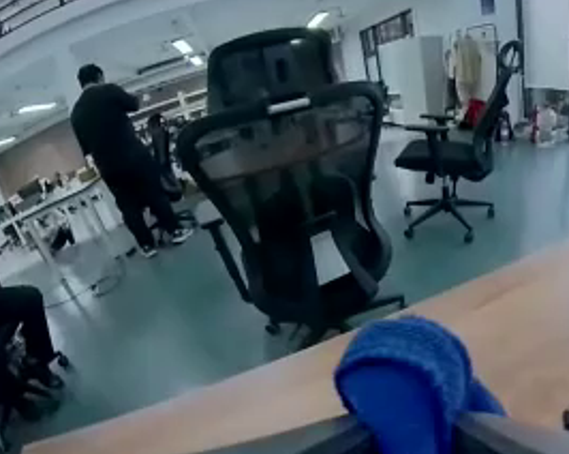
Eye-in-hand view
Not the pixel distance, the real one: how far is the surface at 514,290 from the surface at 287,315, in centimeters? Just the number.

76.5

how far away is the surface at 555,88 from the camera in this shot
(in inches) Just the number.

117.4

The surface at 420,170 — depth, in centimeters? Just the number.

180.0

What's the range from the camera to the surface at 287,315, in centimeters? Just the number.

101.1

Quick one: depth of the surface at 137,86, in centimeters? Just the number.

568.9

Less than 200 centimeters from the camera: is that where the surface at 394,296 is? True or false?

true

